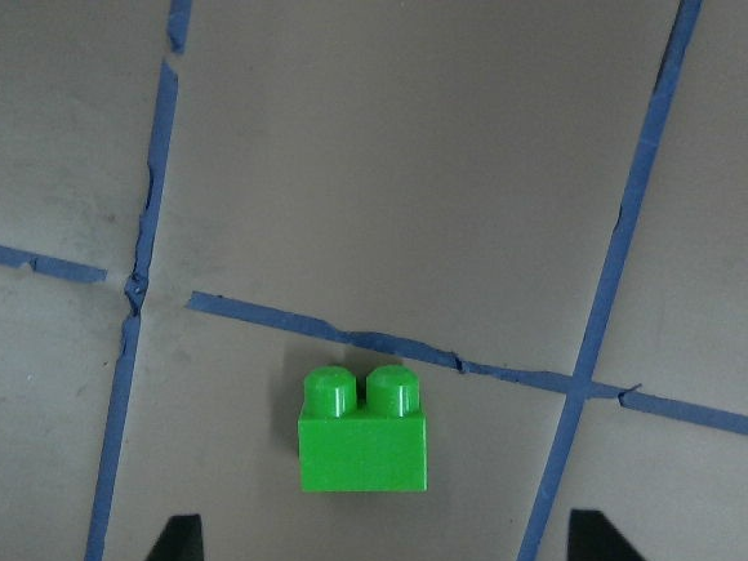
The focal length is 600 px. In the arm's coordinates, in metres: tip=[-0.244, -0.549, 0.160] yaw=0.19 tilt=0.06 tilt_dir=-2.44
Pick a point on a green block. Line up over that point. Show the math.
Green block: pixel (356, 445)
Spot straight below the gripper: (379, 394)
Offset right in the picture ≈ -0.012 m
Offset up in the picture ≈ -0.024 m
Picture right, in the arm's axes = (cos(yaw), sin(yaw)) = (cos(0.19), sin(0.19)) = (0.982, 0.189)
Picture up, in the arm's axes = (-sin(yaw), cos(yaw)) = (-0.189, 0.982)
Move = offset right × picture right + offset up × picture up = -0.012 × (0.982, 0.189) + (-0.024) × (-0.189, 0.982) = (-0.007, -0.026) m
New position = tip + move = (-0.244, -0.549) + (-0.007, -0.026) = (-0.251, -0.575) m
Distance to move = √((-0.007)² + (-0.026)²) = 0.027 m
Lined up before moving (within 0.02 m)? 0.027 ≥ 0.02, so no
